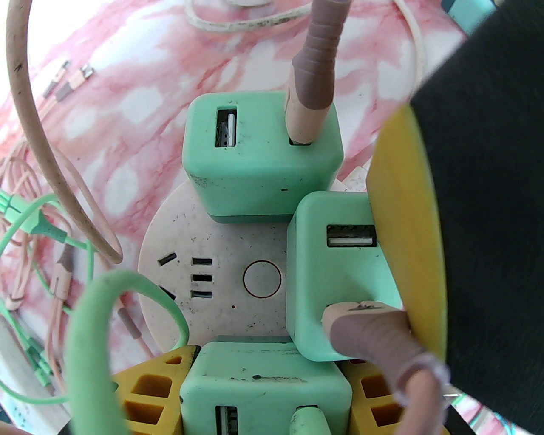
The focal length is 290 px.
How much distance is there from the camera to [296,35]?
0.504 feet

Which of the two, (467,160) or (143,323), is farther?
(143,323)

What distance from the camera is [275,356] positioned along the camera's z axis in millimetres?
69

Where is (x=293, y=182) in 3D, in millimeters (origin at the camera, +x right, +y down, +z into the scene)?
(7, -9, 69)

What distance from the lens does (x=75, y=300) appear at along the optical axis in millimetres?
149

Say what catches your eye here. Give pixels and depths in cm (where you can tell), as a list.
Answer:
- bottom plug [264,382]: 5.4 cm
- round socket [230,271]: 10.2 cm
- top plug [259,170]: 6.5 cm
- green cable [89,322]

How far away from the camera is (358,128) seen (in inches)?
5.62

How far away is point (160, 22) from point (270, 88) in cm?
11.4

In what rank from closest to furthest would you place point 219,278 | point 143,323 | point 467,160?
point 467,160 → point 219,278 → point 143,323

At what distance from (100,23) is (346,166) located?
9.81 inches

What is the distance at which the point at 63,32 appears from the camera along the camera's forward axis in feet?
0.616

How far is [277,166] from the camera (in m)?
0.064

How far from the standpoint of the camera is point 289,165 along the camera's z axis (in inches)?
2.52

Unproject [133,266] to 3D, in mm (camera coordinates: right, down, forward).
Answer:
(-73, 27, 146)

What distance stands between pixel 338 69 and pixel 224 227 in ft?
0.384

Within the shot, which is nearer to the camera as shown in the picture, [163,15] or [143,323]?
[143,323]

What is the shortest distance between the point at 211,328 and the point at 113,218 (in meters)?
0.095

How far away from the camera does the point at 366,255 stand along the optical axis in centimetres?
6.0
